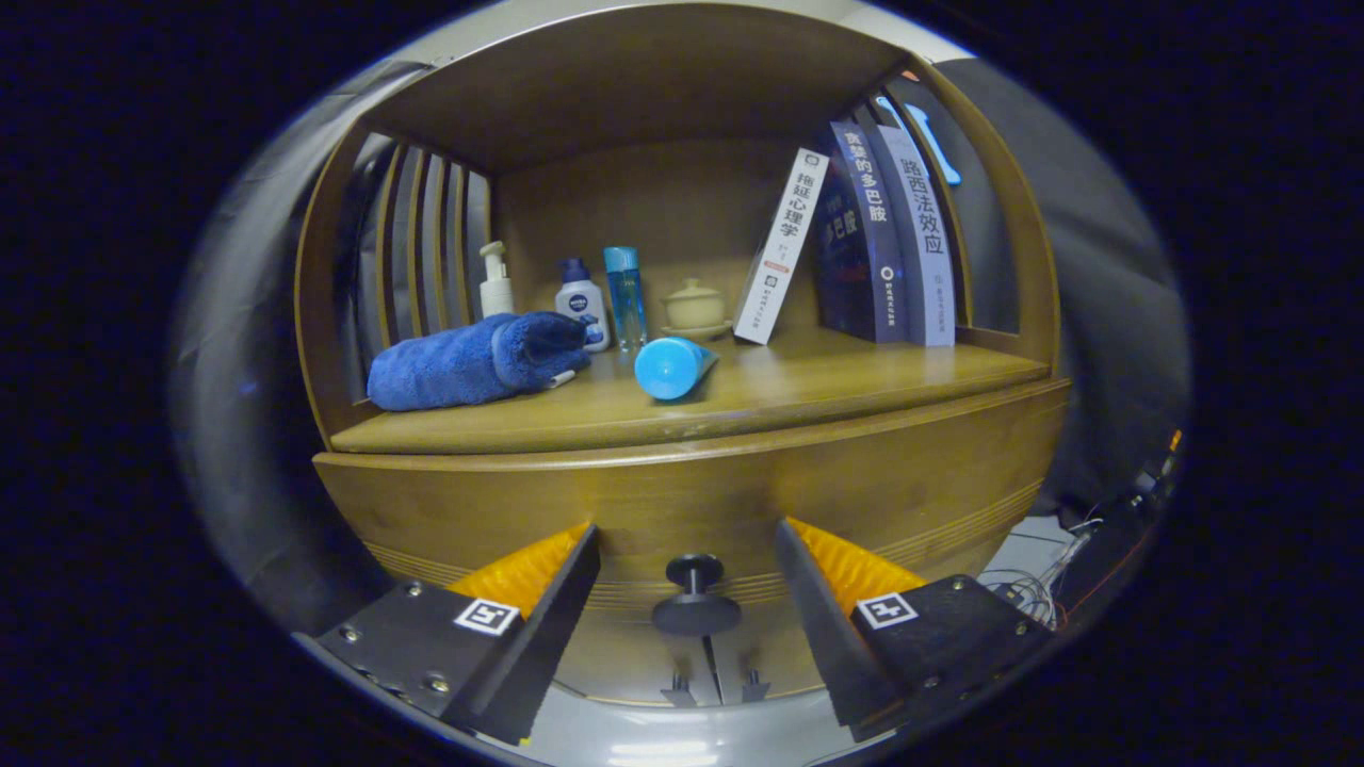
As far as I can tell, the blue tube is 6.6 inches from the camera.
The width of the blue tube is 1.4 inches.
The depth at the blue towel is 7.9 inches.
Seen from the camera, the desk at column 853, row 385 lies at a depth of 6.7 inches.
